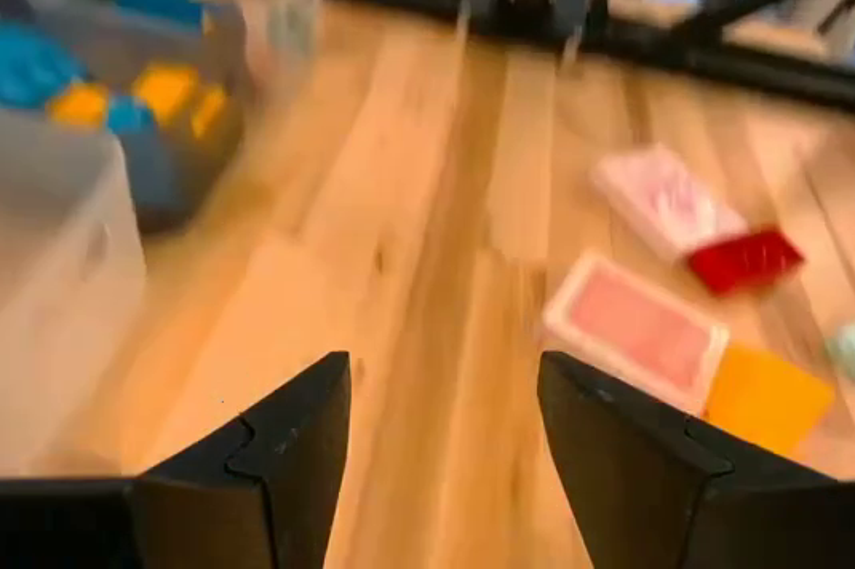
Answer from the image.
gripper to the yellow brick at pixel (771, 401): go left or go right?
The answer is right.
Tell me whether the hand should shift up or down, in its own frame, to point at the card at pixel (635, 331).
Move the gripper down.
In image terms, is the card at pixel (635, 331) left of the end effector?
No.
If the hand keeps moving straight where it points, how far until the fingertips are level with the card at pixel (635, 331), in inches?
Roughly 6.3 inches ahead of the tips.
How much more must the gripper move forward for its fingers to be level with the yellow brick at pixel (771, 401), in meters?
Estimated 0.109 meters.
